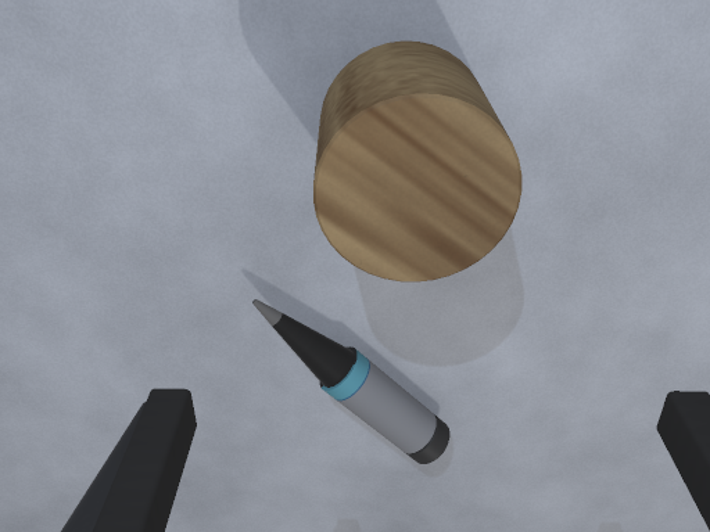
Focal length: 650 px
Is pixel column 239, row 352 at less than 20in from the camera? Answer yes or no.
Yes.

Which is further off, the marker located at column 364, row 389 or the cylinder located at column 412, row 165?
The marker.

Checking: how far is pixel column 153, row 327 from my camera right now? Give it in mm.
218mm.

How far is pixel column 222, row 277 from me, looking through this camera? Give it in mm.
208mm.

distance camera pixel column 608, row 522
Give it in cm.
27.8cm.

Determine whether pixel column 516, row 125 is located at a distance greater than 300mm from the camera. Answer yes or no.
No.

